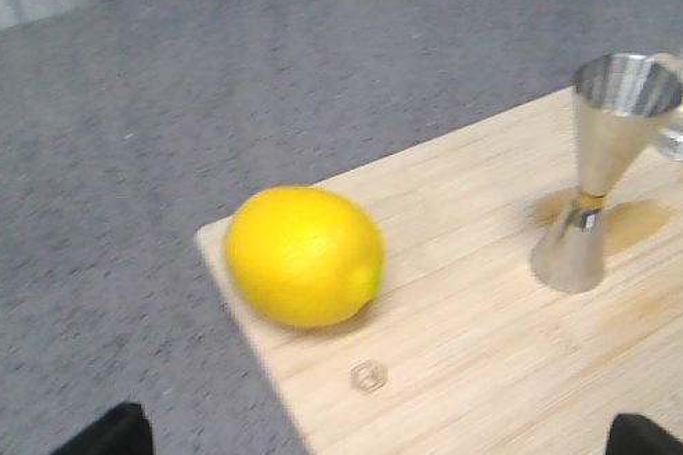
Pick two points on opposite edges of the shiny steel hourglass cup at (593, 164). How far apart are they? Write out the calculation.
Real size ~ 12.4 cm
Edges: (542, 281), (642, 55)
Size in the image = sqrt((642 - 542)**2 + (281 - 55)**2) = 247 px
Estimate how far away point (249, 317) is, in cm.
35.2
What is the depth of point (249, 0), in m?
0.613
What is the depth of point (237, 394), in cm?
34.2
